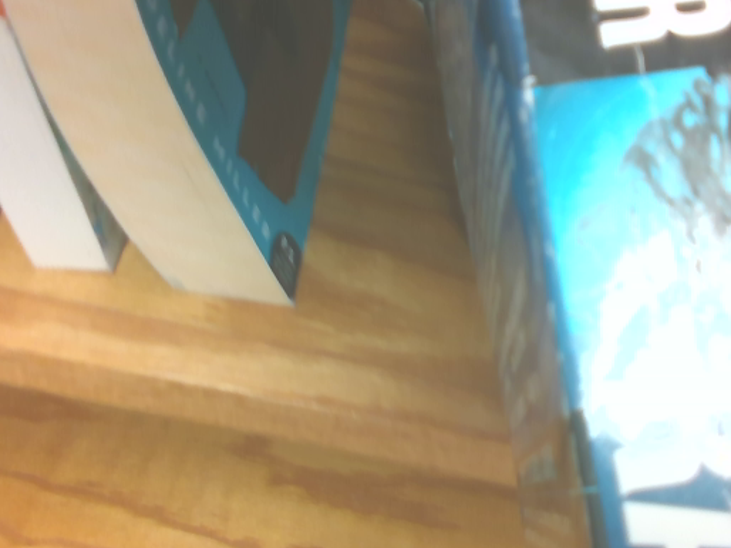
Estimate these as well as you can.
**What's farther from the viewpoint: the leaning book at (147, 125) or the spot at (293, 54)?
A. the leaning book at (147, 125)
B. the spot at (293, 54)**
B

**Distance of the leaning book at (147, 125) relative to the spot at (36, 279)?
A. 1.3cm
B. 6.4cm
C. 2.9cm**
B

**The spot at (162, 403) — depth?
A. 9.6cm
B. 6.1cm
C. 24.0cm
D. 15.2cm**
C

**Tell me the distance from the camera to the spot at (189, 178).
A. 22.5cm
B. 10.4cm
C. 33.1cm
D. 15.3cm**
A

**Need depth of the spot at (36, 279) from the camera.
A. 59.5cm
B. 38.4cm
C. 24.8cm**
C

